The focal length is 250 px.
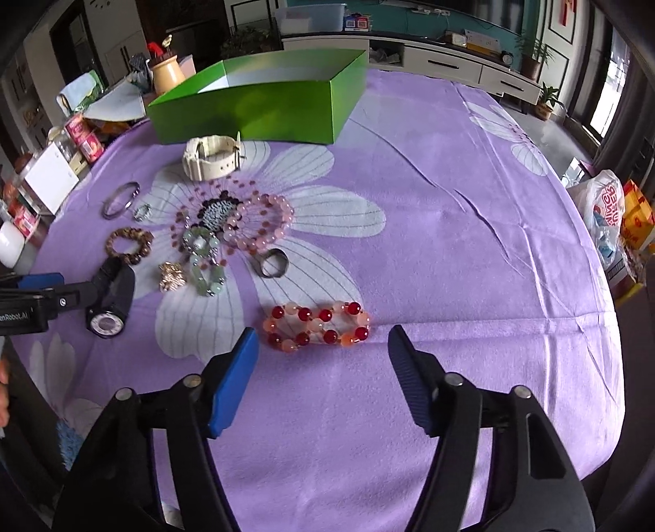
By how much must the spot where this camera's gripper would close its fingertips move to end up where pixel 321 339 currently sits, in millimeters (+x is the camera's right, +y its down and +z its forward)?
(-3, 6, 14)

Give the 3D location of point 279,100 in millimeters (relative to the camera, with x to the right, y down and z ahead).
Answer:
(-45, -166, 211)

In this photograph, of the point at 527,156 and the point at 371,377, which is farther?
the point at 527,156

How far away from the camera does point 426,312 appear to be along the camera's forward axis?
0.487 feet

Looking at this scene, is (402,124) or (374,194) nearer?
(374,194)

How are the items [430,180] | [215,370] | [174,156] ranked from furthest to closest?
[174,156], [430,180], [215,370]

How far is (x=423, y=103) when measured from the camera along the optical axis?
12.29 inches

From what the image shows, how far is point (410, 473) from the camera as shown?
0.097m

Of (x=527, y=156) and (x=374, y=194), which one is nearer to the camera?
(x=374, y=194)

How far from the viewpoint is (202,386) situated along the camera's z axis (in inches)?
2.69

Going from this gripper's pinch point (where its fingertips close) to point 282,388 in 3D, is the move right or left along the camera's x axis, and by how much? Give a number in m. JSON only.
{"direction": "left", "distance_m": 0.025}

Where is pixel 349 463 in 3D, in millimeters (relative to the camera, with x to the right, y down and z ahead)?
(14, 106, 105)

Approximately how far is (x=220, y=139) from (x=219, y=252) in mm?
149

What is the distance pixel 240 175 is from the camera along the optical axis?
23.1cm

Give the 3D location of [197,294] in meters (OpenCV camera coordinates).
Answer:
(-0.092, 0.020, 0.166)

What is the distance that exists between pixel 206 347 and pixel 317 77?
0.426 meters

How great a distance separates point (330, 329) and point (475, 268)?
115mm

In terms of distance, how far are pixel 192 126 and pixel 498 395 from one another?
1.247 feet

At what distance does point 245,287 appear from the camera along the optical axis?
167 millimetres

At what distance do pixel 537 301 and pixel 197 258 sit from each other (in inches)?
10.51

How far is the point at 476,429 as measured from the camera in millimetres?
48

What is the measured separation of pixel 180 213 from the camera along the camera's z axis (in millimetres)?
211

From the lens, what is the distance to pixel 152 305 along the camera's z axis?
6.38 inches

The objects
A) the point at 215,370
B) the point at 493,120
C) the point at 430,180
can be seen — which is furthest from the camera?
the point at 493,120

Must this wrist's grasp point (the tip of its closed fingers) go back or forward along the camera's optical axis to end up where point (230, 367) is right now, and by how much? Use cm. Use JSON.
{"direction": "back", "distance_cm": 4.9}

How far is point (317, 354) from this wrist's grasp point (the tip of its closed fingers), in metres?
0.019

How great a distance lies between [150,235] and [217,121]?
159 mm
